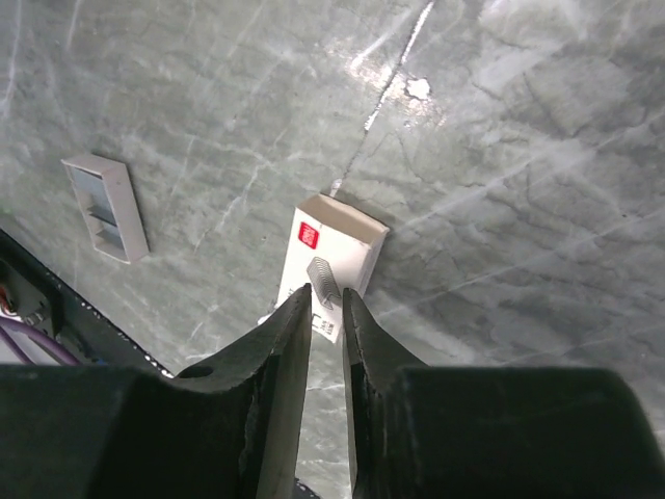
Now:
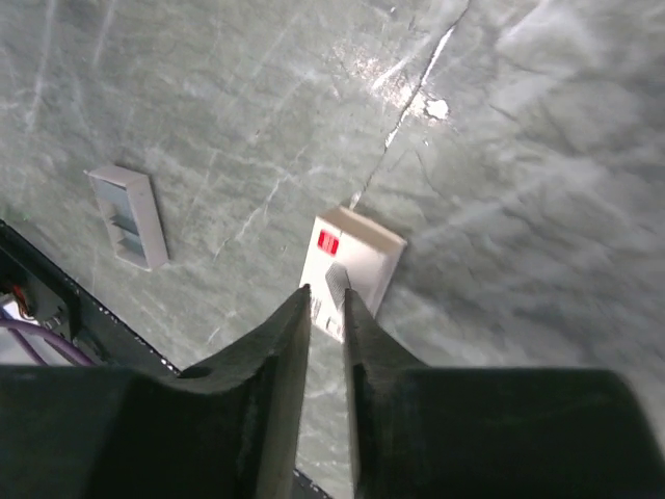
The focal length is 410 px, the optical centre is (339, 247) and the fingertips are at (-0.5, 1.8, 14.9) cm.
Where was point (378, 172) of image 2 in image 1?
[359, 157]
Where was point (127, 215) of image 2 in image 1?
[105, 206]
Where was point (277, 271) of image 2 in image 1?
[259, 263]
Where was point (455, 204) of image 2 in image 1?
[438, 190]
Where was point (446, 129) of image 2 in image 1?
[428, 110]
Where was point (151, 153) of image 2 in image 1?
[128, 140]
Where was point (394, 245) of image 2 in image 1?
[376, 235]
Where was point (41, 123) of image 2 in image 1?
[16, 110]
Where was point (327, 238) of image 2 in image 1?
[308, 230]
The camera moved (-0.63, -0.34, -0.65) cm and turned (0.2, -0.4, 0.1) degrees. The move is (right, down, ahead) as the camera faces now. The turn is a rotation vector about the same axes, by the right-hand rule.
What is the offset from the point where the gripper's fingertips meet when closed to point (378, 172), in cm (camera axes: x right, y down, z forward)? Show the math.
Match in image 1: (359, 157)
Lens distortion: small
Without the rotation = (359, 157) rotated by (-0.2, 0.4, -0.1) degrees = (362, 158)
Disparity in x = 362 - 378 = -16 px
Pixels from centre = 362 - 339 = 23 px
Depth = (focal length · move right - pixels from centre · move ahead) / disparity = (410 · (-0.63) - 23 · (-0.65)) / (-16) = (-258.3 - (-14.95)) / (-16) = -243.35 / (-16) = 15.2 cm
Right of the camera = (x - centre x) · depth / focal length = (378 - 339) · 15.2 / 410 = 1.4 cm
Down from the camera = (y - centre y) · depth / focal length = (172 - 247) · 15.2 / 410 = -2.8 cm
Offset = (right, down, depth) - fingertips = (1.4, -2.8, 15.2) - (-0.5, 1.8, 14.9) = (1.9, -4.6, 0.3) cm
Between the fingers? no
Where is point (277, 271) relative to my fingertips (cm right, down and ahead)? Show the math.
Match in image 1: (259, 263)
Lens distortion: small
Without the rotation = (259, 263) rotated by (-0.2, 0.4, -0.1) degrees = (262, 265)
Disparity in x = 262 - 277 = -15 px
Pixels from centre = 262 - 339 = -77 px
Depth = (focal length · move right - pixels from centre · move ahead) / disparity = (410 · (-0.63) - (-77) · (-0.65)) / (-15) = (-258.3 - 50.05) / (-15) = -308.35 / (-15) = 20.6 cm
Right of the camera = (x - centre x) · depth / focal length = (277 - 339) · 20.6 / 410 = -3.1 cm
Down from the camera = (y - centre y) · depth / focal length = (271 - 247) · 20.6 / 410 = 1.2 cm
Offset = (right, down, depth) - fingertips = (-3.1, 1.2, 20.6) - (-0.5, 1.8, 14.9) = (-2.6, -0.6, 5.7) cm
Between the fingers? no
